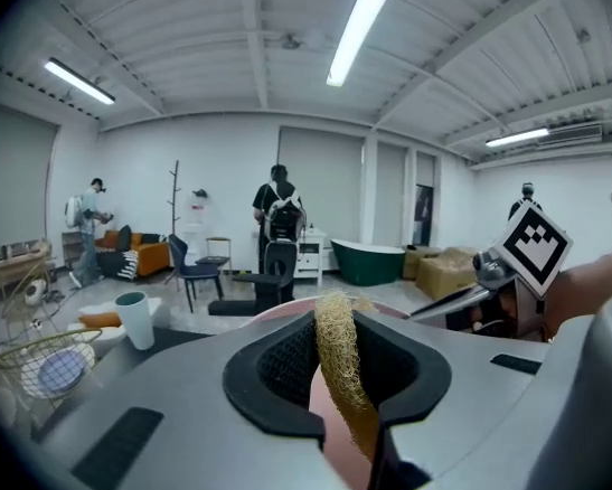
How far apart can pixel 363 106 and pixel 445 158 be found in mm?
2439

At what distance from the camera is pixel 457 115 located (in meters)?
1.682

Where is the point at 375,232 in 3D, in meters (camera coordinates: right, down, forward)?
(1.349, -0.240, 3.116)

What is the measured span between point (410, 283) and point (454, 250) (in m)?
0.911

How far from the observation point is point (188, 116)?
2.251 meters

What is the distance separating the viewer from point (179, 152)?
235.0 centimetres

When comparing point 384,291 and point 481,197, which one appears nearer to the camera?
point 384,291

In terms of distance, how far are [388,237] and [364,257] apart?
1237 mm

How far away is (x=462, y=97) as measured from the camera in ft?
4.016

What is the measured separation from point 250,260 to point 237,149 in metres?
1.856

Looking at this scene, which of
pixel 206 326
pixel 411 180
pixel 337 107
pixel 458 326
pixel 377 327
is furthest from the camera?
pixel 411 180

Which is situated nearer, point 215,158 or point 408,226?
point 215,158

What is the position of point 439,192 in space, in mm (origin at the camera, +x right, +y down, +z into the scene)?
(2979, -1141, 2999)

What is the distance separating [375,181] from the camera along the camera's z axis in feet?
9.356

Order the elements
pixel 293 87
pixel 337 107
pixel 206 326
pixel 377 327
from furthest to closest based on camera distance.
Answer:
pixel 337 107 → pixel 293 87 → pixel 206 326 → pixel 377 327

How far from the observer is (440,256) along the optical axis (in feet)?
7.096

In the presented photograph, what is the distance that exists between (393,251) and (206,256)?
288.2 centimetres

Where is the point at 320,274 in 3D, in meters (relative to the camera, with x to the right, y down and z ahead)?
(0.209, 0.440, 2.482)

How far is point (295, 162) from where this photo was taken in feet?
9.095

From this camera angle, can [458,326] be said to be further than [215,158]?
No

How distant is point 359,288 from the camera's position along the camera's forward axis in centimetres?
244.7

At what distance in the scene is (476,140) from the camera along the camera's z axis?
2.118 m

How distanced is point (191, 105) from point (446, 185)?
17.680ft
